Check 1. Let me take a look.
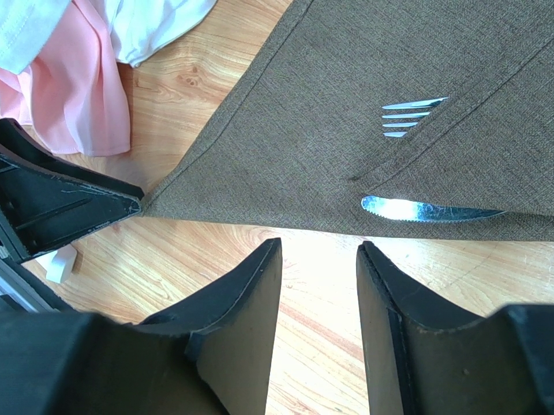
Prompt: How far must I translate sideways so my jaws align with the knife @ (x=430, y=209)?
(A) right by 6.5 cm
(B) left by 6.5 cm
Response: A

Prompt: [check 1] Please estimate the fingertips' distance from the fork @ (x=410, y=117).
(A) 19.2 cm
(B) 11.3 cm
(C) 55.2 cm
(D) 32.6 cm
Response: B

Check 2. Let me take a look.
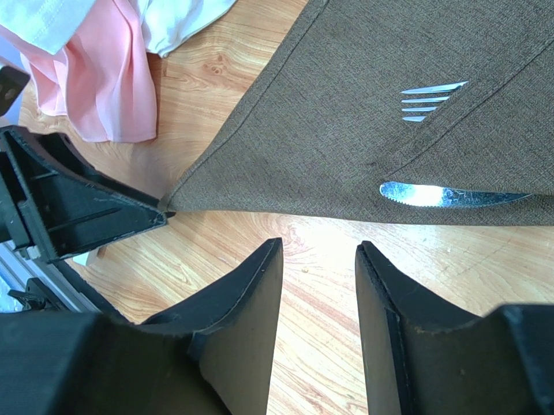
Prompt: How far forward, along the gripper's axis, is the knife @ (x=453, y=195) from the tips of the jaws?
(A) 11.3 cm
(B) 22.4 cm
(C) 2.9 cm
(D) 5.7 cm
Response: D

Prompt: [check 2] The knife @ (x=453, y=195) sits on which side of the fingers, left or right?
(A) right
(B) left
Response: A

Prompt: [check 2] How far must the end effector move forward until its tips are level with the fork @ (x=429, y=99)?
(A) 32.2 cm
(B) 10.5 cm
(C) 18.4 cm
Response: B

